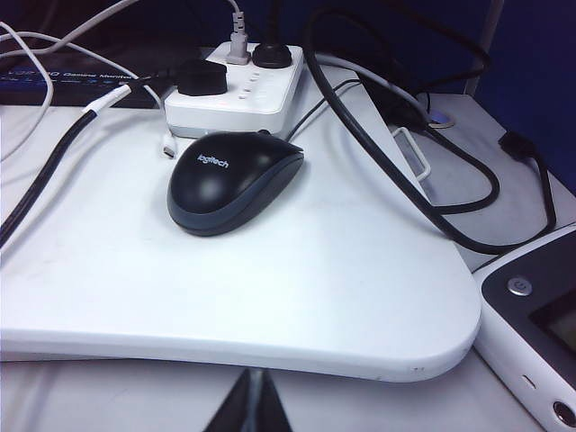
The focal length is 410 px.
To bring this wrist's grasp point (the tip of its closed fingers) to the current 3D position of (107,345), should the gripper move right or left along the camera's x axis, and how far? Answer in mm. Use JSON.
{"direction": "left", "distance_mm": 72}

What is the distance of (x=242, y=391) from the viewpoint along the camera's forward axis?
86 mm

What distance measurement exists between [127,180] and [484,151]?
36.5 centimetres

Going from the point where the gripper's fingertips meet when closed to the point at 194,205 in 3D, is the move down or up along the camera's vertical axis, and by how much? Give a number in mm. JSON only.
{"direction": "up", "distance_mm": 42}

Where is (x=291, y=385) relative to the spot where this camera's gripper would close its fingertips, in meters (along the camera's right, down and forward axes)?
(0.008, 0.042, 0.096)

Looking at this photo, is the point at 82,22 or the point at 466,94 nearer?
the point at 82,22

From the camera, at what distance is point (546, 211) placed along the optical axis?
36.4 centimetres

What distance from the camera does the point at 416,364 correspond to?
17.7cm

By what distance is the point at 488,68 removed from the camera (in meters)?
0.53

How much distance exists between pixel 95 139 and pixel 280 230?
0.17 metres

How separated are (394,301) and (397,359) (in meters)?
0.03

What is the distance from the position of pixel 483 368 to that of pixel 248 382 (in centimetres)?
16.4

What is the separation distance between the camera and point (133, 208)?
249 mm

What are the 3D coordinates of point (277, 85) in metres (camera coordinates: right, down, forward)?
(-0.013, -0.108, 0.344)

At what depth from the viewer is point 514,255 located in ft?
0.80

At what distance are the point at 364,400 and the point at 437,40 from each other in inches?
19.20

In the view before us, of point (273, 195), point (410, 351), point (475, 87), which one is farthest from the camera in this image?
point (475, 87)

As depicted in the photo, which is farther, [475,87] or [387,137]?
[475,87]

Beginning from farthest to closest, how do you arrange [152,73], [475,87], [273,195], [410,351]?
[475,87] → [152,73] → [273,195] → [410,351]

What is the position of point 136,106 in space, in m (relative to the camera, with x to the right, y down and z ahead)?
(-0.135, -0.093, 0.355)

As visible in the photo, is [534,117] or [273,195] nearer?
[273,195]

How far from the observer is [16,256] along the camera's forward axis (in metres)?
0.21

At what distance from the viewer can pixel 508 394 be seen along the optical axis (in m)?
0.20

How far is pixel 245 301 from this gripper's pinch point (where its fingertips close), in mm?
104

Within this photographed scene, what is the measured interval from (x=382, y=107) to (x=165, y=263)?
336mm

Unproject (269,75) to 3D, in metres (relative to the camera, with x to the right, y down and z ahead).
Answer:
(-0.021, -0.123, 0.360)

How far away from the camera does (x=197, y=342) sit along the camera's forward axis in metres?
0.18
